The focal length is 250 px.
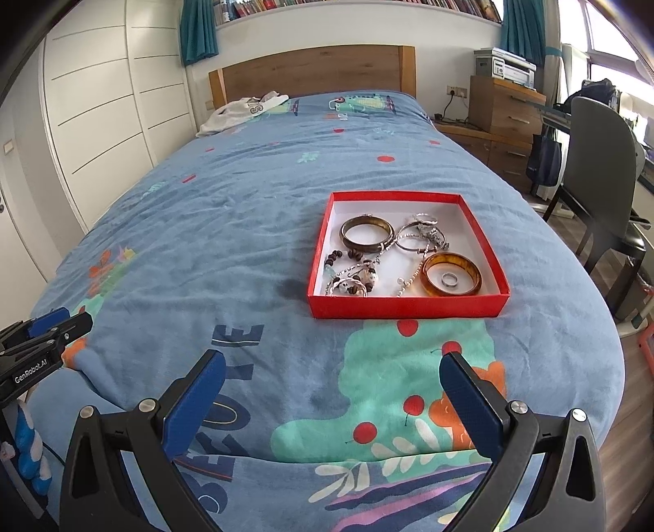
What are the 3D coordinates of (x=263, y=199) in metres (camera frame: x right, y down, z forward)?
(-0.130, -0.148, 0.443)

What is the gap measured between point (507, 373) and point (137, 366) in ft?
1.317

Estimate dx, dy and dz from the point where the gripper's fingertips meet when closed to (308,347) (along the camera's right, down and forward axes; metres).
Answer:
(-0.024, 0.028, 0.102)

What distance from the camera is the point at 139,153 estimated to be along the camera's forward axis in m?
1.129

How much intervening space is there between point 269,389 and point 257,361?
3.2 centimetres

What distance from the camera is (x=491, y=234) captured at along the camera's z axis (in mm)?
317

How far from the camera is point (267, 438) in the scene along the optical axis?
18.1 cm

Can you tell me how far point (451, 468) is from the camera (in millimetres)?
139

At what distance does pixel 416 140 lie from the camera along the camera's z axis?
28.84 inches

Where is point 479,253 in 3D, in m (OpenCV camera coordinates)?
(0.184, -0.032, 0.277)

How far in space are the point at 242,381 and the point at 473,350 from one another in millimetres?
218

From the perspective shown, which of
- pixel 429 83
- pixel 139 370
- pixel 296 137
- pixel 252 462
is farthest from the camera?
pixel 429 83

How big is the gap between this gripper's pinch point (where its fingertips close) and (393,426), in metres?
0.110

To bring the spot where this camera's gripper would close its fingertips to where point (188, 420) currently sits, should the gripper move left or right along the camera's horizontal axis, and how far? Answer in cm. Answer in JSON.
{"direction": "left", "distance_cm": 5.1}

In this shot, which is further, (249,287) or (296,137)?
(296,137)

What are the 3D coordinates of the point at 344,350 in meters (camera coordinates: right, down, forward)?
(0.011, 0.066, 0.226)

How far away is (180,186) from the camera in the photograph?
1.880 ft

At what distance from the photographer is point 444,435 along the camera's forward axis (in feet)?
0.538

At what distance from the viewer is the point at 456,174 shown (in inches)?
18.78

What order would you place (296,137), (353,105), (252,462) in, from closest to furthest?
(252,462) < (296,137) < (353,105)

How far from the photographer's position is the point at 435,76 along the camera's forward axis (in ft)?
4.330

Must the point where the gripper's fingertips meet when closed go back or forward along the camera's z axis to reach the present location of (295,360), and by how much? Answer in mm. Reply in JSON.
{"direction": "forward", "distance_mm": 95}

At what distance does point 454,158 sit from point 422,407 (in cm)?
66.1

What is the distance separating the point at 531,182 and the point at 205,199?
2108 millimetres

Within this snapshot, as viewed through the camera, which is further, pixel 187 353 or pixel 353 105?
pixel 353 105

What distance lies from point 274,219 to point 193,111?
85.65 inches
